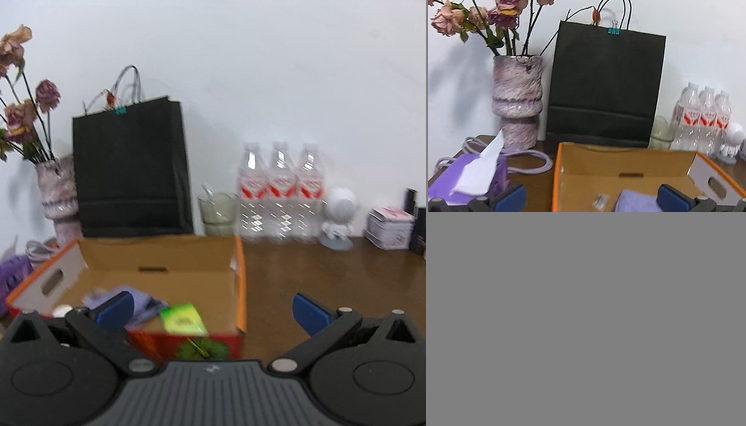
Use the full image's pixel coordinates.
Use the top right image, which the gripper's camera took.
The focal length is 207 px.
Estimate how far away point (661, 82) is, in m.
0.568
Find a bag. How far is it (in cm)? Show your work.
Location: (605, 82)
Edges: (550, 86), (656, 102)
Size in pixels = sqrt((656 - 550)**2 + (102 - 86)**2) = 107 px
Actual size ~ 24.7 cm
Depth = focal length * actual size / size in pixels = 207 * 24.7 / 107 = 47.8 cm
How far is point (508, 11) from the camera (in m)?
0.307
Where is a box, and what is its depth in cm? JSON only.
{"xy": [567, 171], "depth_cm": 43.5}
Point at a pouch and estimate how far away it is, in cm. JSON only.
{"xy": [636, 210], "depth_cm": 33.0}
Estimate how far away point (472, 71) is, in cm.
53.4
